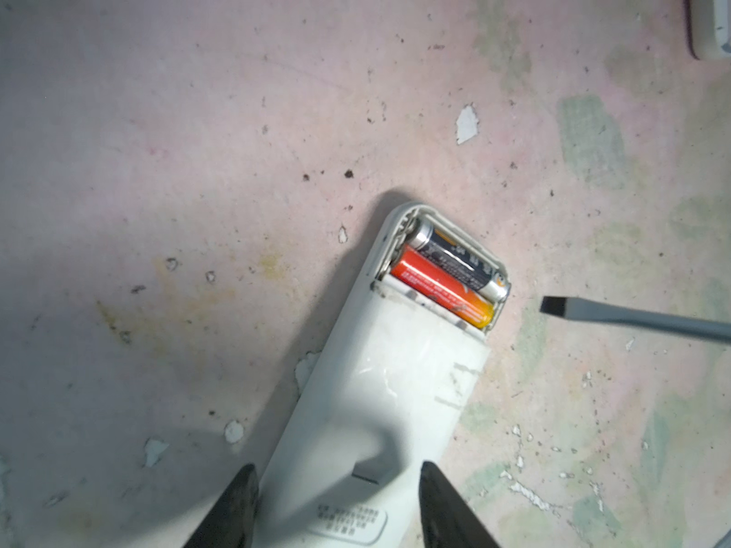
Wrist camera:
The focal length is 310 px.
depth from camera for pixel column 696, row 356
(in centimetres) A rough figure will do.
19 centimetres

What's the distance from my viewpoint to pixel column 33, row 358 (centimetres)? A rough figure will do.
7 centimetres

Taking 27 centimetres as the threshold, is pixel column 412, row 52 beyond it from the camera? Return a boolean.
false

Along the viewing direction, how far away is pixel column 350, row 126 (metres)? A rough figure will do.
0.10 metres

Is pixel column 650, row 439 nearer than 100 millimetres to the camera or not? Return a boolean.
false

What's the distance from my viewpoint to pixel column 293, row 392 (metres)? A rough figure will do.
0.10 metres

